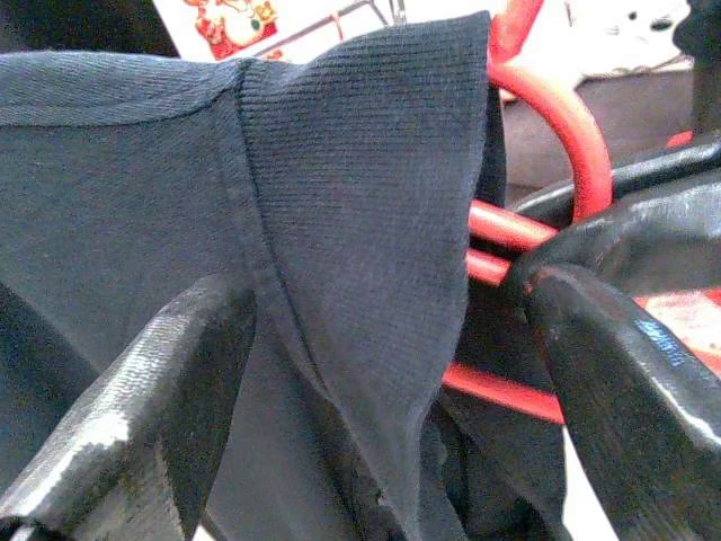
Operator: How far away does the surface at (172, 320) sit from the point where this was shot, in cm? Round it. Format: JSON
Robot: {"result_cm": 7}
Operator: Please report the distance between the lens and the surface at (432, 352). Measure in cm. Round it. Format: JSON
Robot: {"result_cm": 9}
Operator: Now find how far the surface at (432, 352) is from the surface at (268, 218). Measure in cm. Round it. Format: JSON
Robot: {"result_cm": 5}
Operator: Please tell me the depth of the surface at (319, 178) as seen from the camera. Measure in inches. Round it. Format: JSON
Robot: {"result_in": 4}
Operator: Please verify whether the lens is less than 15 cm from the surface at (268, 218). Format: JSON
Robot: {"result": true}
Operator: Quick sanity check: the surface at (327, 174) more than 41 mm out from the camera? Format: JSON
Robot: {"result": true}
